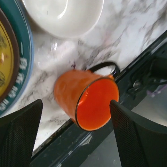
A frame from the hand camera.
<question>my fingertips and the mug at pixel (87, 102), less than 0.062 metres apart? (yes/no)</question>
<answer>no</answer>
